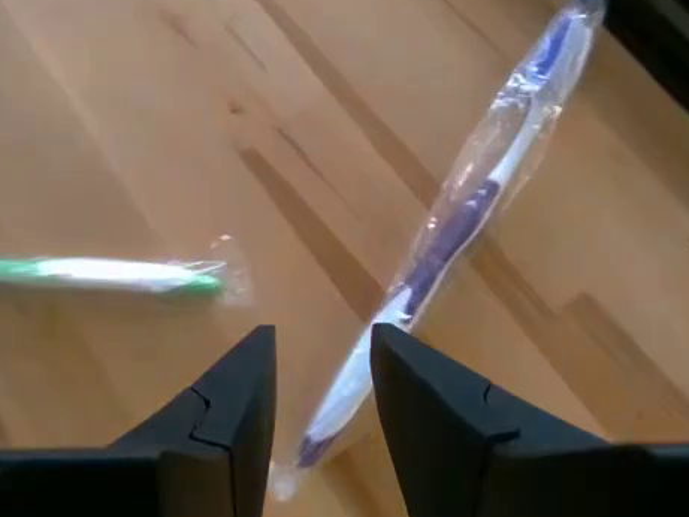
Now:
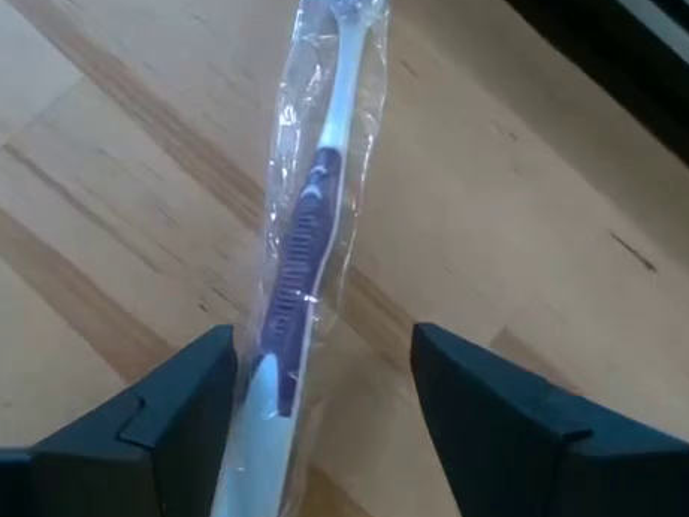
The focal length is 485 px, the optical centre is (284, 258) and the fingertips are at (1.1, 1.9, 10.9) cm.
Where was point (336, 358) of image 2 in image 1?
[469, 296]
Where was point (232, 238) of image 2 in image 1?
[409, 206]
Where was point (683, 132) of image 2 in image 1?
out of view
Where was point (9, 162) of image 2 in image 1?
[279, 138]
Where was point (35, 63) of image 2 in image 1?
[300, 83]
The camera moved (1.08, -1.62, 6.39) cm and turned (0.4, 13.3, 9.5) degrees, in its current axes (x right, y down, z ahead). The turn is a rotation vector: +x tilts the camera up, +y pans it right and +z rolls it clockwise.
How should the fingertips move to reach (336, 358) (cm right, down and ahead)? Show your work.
Match in image 1: (469, 296)
Lens distortion: small
With the camera's turn undone = (469, 296) rotated by (-0.4, -13.3, -9.5) degrees = (353, 277)
Shift in y = 277 − 358 = -81 px
Pixels from centre = 277 − 258 = 19 px
Depth = (focal length × move down − pixels from centre × move ahead) ÷ shift = (485 × (-1.62) − 19 × 6.39) ÷ (-81) = (-785.7 − 121.41) ÷ (-81) = -907.11 ÷ (-81) = 11.2 cm
Right of the camera = (x − centre x) × depth ÷ focal length = (336 − 284) × 11.2 ÷ 485 = 1.2 cm
Down from the camera = (y − centre y) × depth ÷ focal length = (358 − 258) × 11.2 ÷ 485 = 2.3 cm
Offset = (right, down, depth) − fingertips = (1.2, 2.3, 11.2) − (1.1, 1.9, 10.9) = (0.1, 0.4, 0.3) cm
Would closing now pinch that exact spot? yes
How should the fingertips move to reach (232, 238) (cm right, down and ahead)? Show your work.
Match in image 1: (409, 206)
Lens distortion: small
With the camera's turn undone = (409, 206) rotated by (-0.4, -13.3, -9.5) degrees = (285, 201)
Shift in x = 285 − 232 = 53 px
Pixels from centre = 285 − 284 = 1 px
Depth = (focal length × move right − pixels from centre × move ahead) ÷ shift = (485 × 1.08 − 1 × 6.39) ÷ 53 = (523.8 − 6.39) ÷ 53 = 517.41 ÷ 53 = 9.8 cm
Right of the camera = (x − centre x) × depth ÷ focal length = (232 − 284) × 9.8 ÷ 485 = -1.1 cm
Down from the camera = (y − centre y) × depth ÷ focal length = (238 − 258) × 9.8 ÷ 485 = -0.4 cm
Offset = (right, down, depth) − fingertips = (-1.1, -0.4, 9.8) − (1.1, 1.9, 10.9) = (-2.2, -2.3, -1.1) cm
Would closing now pinch that exact spot? no
